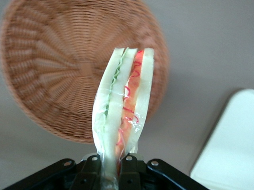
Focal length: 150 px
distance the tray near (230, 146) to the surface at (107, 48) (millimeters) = 352
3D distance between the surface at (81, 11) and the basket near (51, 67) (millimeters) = 124
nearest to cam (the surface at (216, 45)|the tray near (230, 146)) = surface at (216, 45)
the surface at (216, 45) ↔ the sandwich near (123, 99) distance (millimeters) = 246
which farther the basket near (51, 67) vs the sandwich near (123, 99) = basket
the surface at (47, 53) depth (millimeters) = 307
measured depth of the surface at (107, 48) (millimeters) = 296
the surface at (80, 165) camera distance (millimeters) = 115
